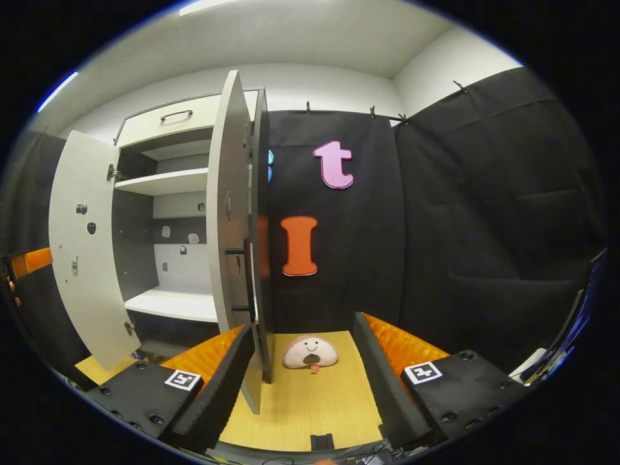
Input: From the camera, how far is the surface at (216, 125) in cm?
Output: 22.9 cm.
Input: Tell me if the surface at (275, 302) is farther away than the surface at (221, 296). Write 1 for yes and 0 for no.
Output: 1
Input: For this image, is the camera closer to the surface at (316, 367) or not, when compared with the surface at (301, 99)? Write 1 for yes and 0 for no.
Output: 1
